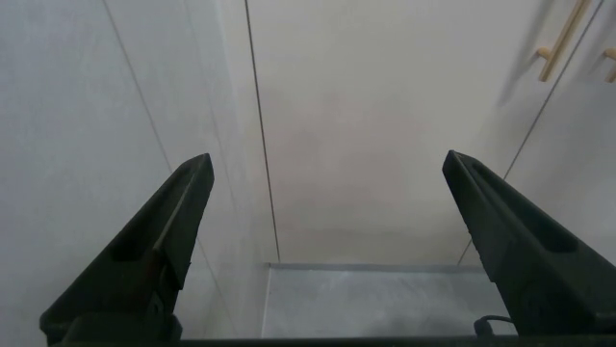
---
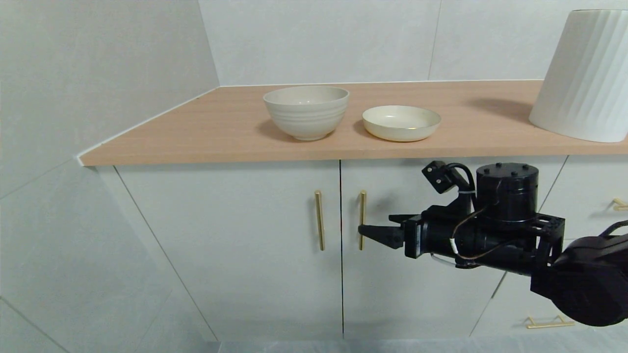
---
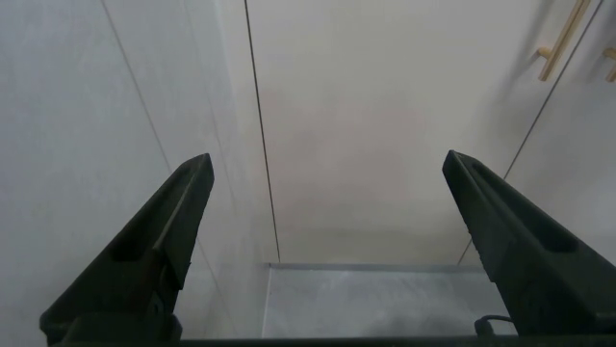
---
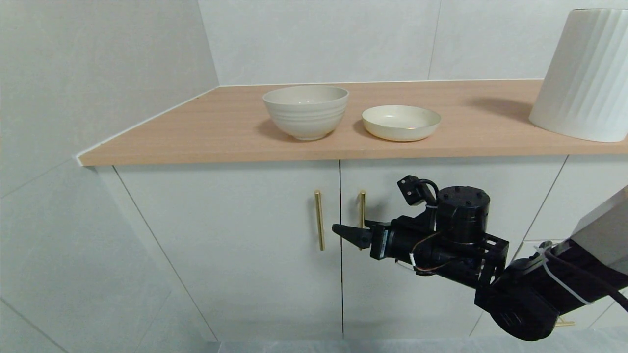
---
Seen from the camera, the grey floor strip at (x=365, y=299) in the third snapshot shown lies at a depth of 68.7 cm.
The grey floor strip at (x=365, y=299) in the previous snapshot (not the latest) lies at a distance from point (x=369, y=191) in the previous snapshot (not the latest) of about 27.9 cm.
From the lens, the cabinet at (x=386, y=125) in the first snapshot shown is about 45.7 cm away.
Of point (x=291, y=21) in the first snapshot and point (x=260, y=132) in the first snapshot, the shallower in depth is point (x=291, y=21) in the first snapshot.
